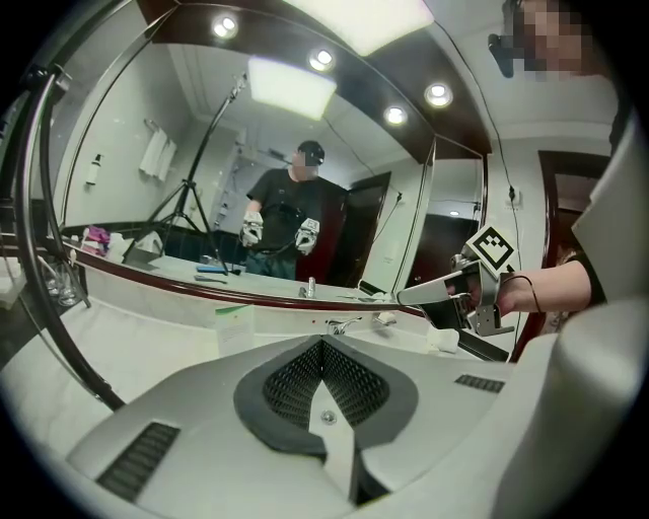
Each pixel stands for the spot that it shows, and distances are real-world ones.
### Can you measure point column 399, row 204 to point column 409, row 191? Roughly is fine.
14 cm

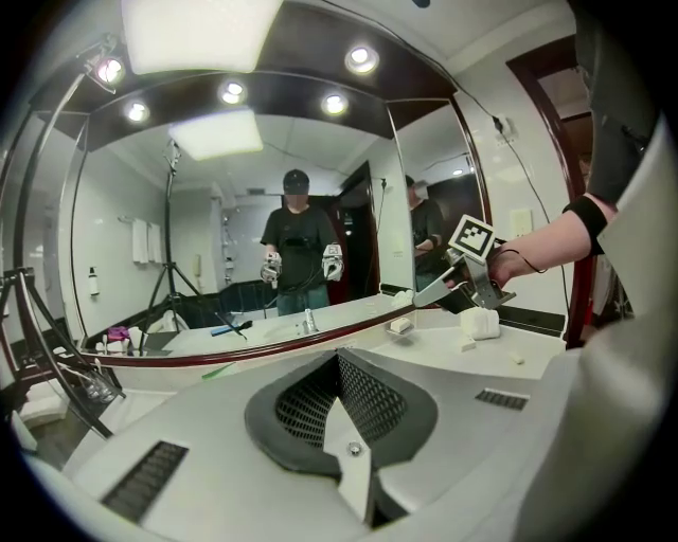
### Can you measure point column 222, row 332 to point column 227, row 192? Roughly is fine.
181 cm

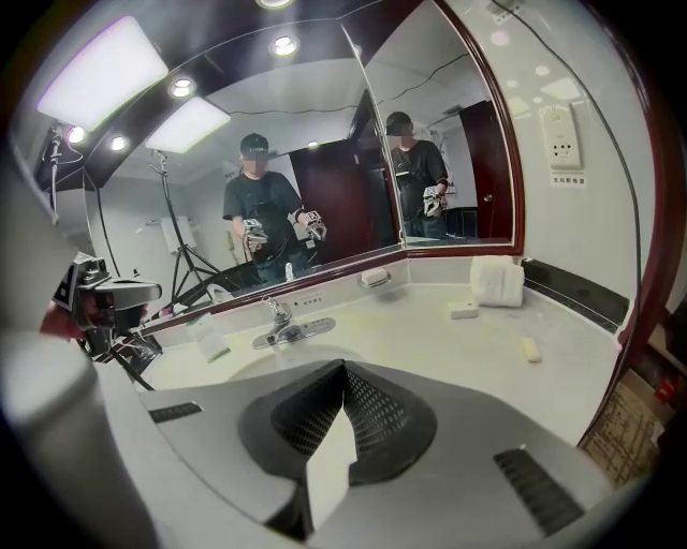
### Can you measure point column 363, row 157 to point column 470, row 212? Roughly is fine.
165 cm

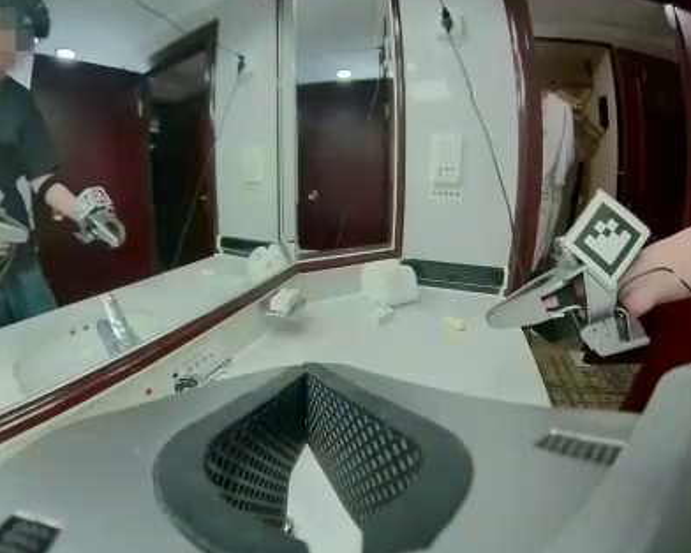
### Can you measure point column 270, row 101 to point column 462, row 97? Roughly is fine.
70 cm

